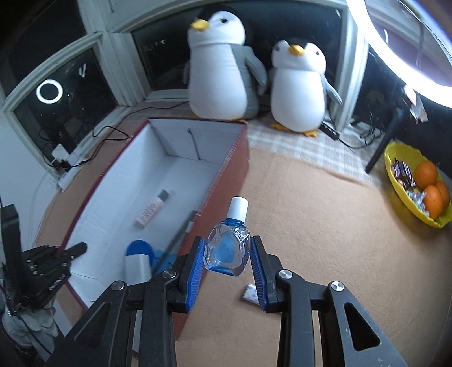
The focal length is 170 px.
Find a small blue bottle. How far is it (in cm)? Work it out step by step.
Pixel: (226, 250)
Endpoints: (221, 273), (240, 197)
Span in the image = √((240 − 221)² + (273 − 197)²) = 78 px
Real span ≈ 5.6 cm
Depth = focal length × real span / span in the image = 170 × 5.6 / 78 = 12.2 cm
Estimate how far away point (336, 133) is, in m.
0.336
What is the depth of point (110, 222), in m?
0.255
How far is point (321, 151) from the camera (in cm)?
32.0
